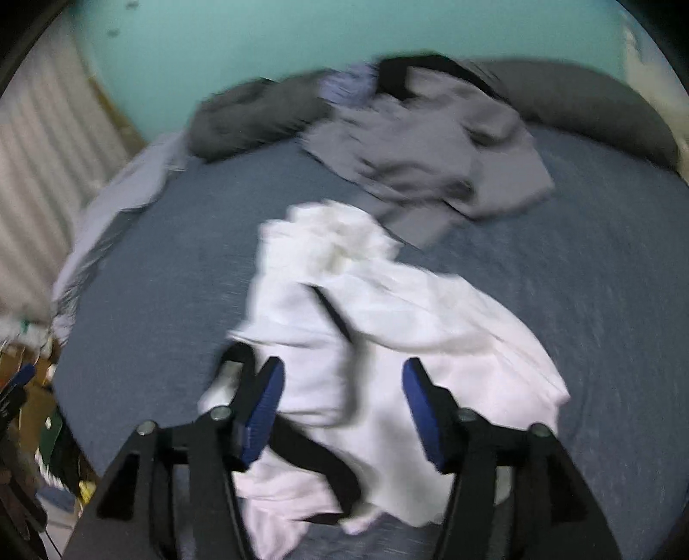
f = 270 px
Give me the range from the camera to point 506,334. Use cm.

25 cm

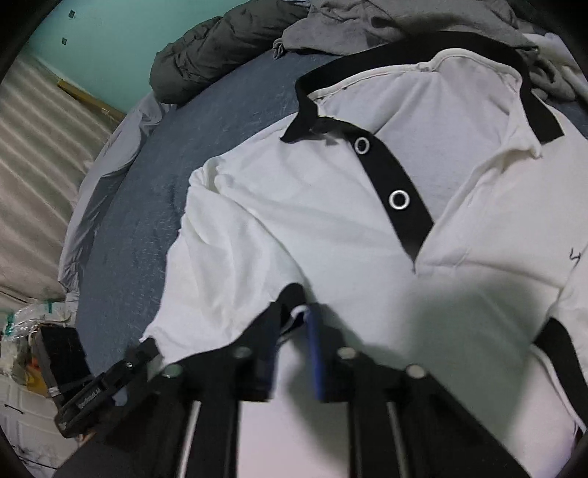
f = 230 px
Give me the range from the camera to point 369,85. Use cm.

14 cm

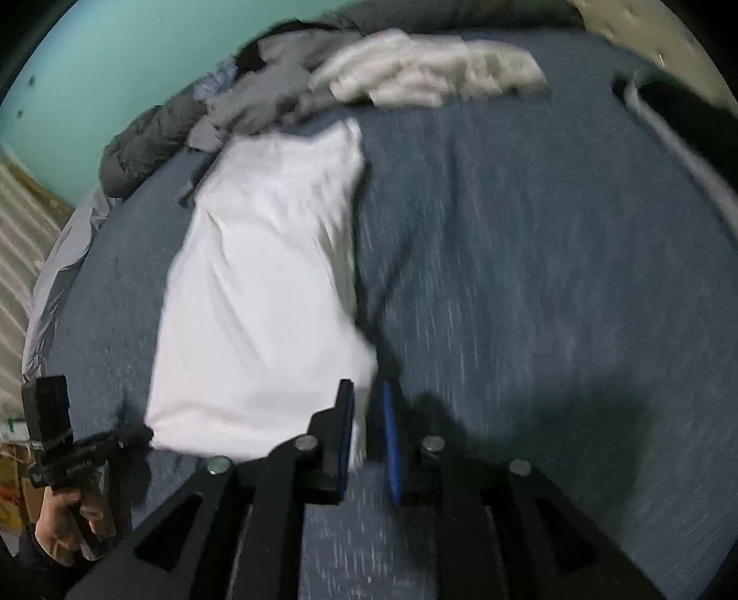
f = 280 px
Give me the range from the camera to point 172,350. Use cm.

22 cm

